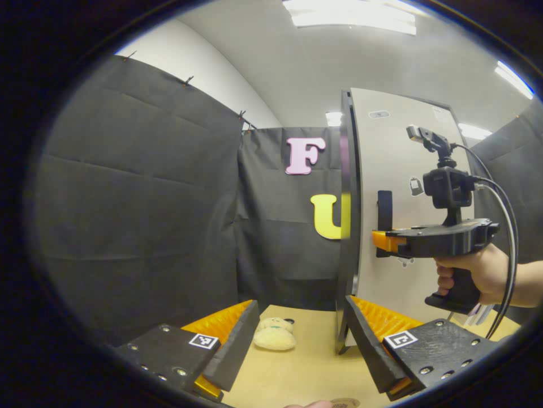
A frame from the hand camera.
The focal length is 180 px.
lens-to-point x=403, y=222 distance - 37 centimeters
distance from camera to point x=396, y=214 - 37 centimeters
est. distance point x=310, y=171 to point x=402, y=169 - 86 centimeters
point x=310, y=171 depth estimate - 122 centimeters
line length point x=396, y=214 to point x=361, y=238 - 12 centimeters
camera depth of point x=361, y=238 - 40 centimeters
